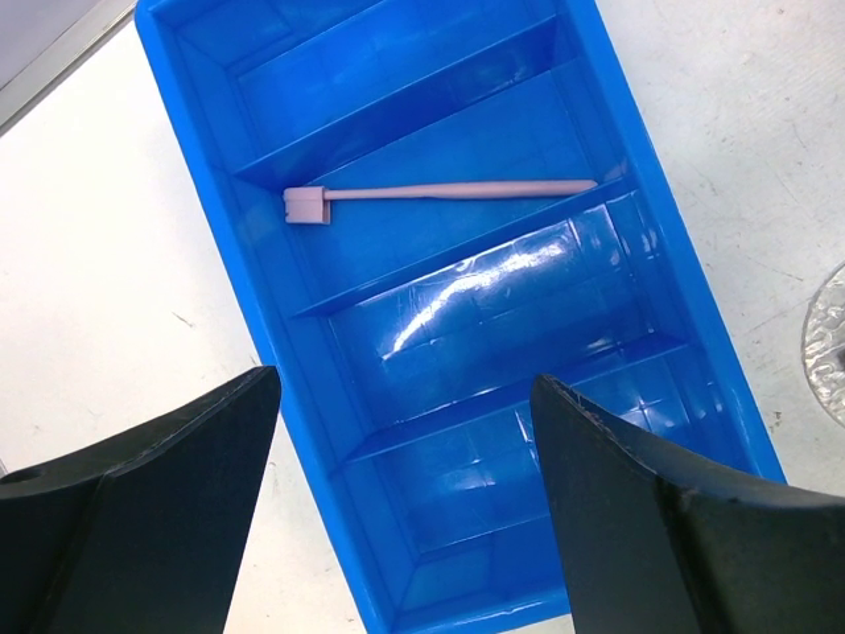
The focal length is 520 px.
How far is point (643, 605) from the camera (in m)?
0.074
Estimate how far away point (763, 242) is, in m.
0.283
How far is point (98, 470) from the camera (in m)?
0.076
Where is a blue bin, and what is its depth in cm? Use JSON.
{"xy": [409, 317], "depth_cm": 31.7}
